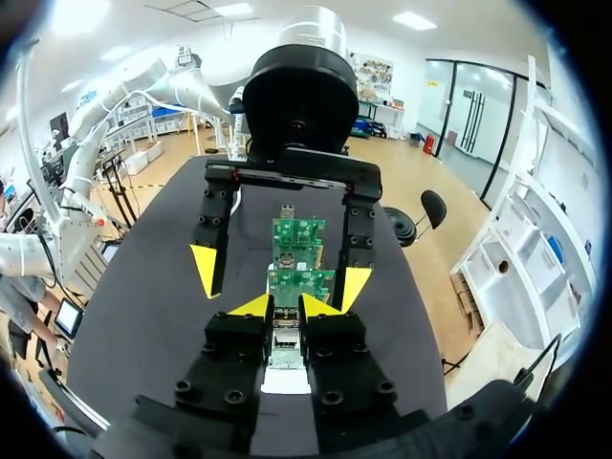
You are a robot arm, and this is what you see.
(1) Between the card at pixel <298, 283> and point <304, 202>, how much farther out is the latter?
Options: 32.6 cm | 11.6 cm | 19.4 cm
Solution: 32.6 cm
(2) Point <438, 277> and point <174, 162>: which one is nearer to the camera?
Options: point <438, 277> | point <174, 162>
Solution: point <438, 277>
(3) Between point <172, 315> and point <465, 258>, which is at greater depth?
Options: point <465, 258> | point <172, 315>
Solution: point <465, 258>
